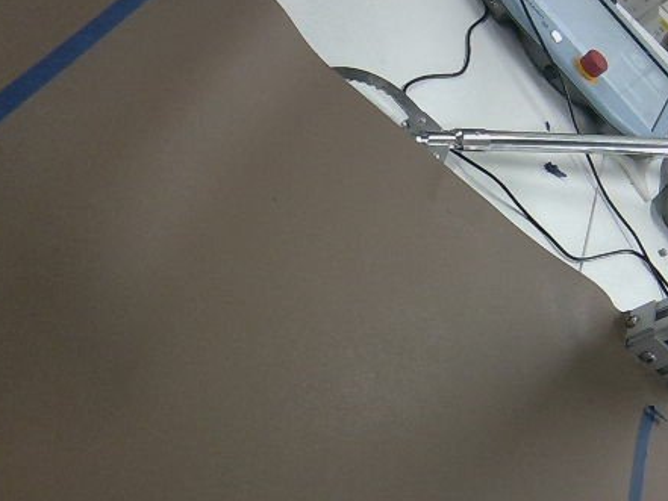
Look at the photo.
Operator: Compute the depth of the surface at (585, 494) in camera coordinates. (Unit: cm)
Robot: Roughly 39.3cm.
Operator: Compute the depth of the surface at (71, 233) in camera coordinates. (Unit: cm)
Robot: Roughly 30.2cm.
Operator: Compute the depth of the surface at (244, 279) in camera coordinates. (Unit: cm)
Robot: Roughly 33.8cm.
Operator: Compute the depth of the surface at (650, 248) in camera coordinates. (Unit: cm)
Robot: Roughly 76.7cm.
